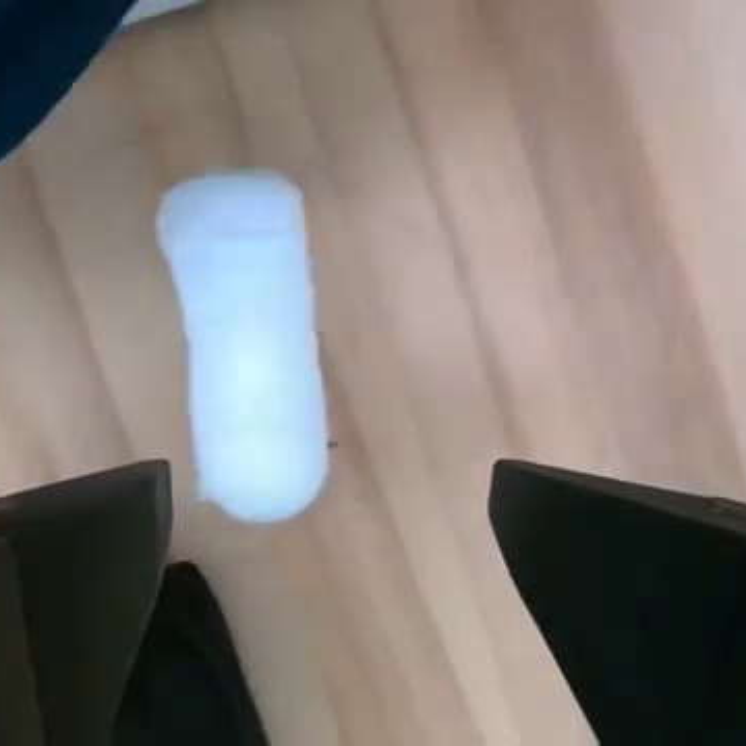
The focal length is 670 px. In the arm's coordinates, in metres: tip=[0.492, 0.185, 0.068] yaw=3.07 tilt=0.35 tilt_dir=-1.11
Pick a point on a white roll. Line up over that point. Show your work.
White roll: at (233, 231)
Going straight down, the gripper lands at: (361, 447)
Gap right in the image ≈ -0.027 m
Gap up in the image ≈ 0.049 m
Image right, in the arm's axes = (cos(yaw), sin(yaw)) = (cos(3.07), sin(3.07)) = (-0.997, 0.072)
Image up, in the arm's axes = (-sin(yaw), cos(yaw)) = (-0.072, -0.997)
Move = gap right × image right + gap up × image up = -0.027 × (-0.997, 0.072) + 0.049 × (-0.072, -0.997) = (0.023, -0.051) m
Target = tip + move = (0.492, 0.185) + (0.023, -0.051) = (0.515, 0.134) m
Distance to move = √(0.023² + (-0.051)²) = 0.056 m
Already lined up (within 0.02 m)? 0.056 ≥ 0.02, so no
